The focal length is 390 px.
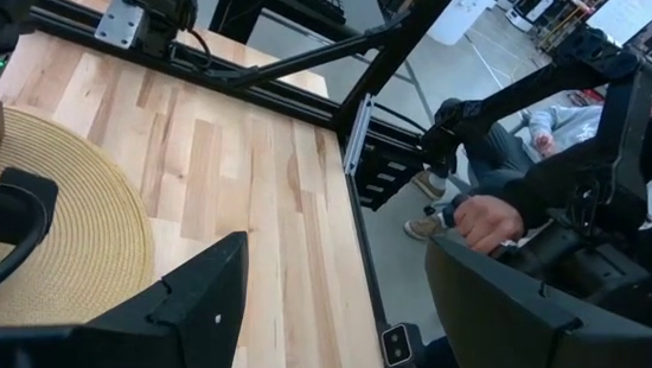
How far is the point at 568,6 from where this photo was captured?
17.430 ft

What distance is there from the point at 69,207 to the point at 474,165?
205.9 cm

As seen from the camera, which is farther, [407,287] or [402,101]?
[402,101]

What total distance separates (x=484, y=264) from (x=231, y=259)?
0.186 ft

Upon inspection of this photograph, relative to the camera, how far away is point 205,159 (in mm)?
550

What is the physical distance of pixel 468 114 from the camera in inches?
30.47

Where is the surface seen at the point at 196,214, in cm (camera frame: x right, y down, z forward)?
(-16.8, 3.9, 48.8)

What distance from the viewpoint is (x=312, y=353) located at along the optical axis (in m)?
0.459

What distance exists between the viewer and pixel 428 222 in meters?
2.157

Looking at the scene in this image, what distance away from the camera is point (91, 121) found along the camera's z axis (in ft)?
1.600

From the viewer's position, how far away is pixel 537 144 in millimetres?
2056

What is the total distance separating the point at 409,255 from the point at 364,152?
4.506 feet

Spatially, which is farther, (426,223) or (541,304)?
(426,223)

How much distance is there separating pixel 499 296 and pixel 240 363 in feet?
1.293

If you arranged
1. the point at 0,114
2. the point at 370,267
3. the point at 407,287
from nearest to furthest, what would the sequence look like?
the point at 0,114 < the point at 370,267 < the point at 407,287

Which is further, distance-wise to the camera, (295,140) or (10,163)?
(295,140)

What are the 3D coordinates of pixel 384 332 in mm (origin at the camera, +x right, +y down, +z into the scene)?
(77, 197, 511)

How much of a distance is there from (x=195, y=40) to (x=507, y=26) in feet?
20.552

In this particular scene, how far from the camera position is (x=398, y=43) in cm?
63.1

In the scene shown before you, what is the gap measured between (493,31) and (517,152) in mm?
4149

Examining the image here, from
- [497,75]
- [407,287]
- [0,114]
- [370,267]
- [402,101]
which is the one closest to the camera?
[0,114]

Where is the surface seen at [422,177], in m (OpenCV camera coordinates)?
(0.600, -0.040, 2.432)

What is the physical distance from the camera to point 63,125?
0.462 m
